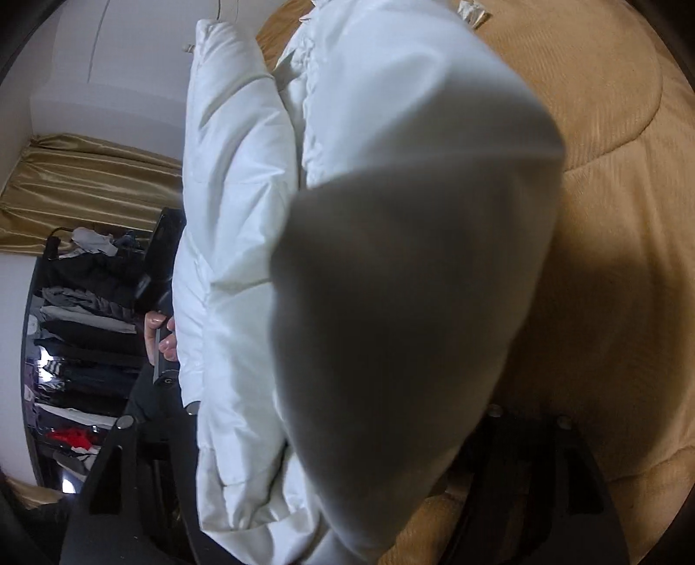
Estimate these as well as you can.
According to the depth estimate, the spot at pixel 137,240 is 1.37 m from the camera.
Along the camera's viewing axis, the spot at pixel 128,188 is 1.40 m out.
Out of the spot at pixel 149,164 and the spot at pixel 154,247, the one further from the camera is the spot at pixel 149,164.
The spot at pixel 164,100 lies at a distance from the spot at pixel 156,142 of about 0.38 m.
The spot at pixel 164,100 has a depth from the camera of 1.22 m.
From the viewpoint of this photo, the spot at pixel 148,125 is 1.33 m away.
